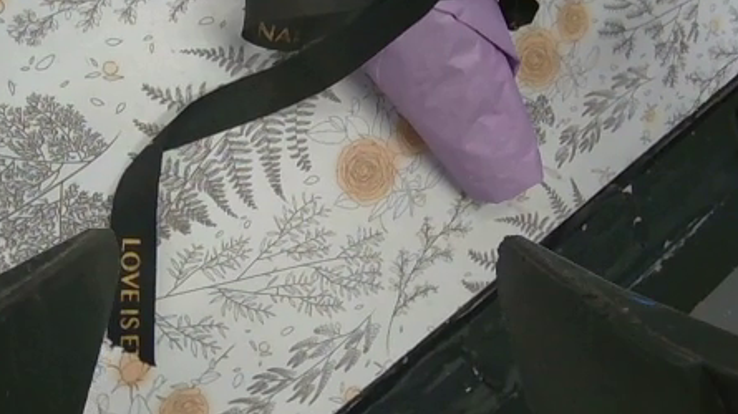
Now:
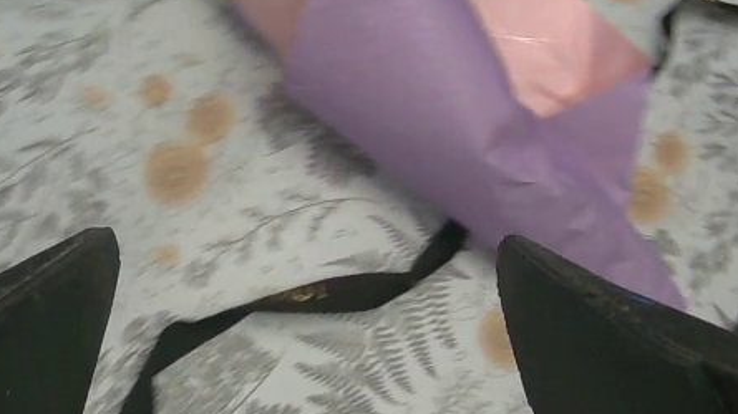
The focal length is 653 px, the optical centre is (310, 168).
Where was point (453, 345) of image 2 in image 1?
[307, 167]
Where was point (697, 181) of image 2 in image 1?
[590, 55]
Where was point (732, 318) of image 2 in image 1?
[584, 196]
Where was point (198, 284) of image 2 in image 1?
[27, 40]
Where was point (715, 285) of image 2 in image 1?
[578, 162]
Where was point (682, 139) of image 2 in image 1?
[587, 10]
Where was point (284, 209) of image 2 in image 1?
out of view
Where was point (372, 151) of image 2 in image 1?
out of view
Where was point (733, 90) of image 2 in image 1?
out of view
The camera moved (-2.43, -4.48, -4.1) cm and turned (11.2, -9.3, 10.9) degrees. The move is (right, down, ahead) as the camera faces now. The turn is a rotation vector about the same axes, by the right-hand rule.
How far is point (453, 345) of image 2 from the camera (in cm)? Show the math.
In image 1: (307, 167)
Lens distortion: small
Corrected for the turn = (307, 167) rotated by (-11.2, 9.3, -10.9) degrees = (427, 287)
Parallax in y = 287 - 345 = -58 px
Pixels from centre = 287 - 168 = 119 px
Depth = (focal length × move down - pixels from centre × move ahead) / parallax = (653 × (-4.48) - 119 × (-4.1)) / (-58) = (-2925.44 - (-487.9)) / (-58) = -2437.54 / (-58) = 42.0 cm
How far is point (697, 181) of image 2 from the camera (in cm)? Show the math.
In image 1: (590, 55)
Lens distortion: small
Corrected for the turn = (590, 55) rotated by (-11.2, 9.3, -10.9) degrees = (700, 115)
Parallax in y = 115 - 181 = -66 px
Pixels from centre = 115 - 168 = -53 px
Depth = (focal length × move down - pixels from centre × move ahead) / parallax = (653 × (-4.48) - (-53) × (-4.1)) / (-66) = (-2925.44 - 217.3) / (-66) = -3142.74 / (-66) = 47.6 cm
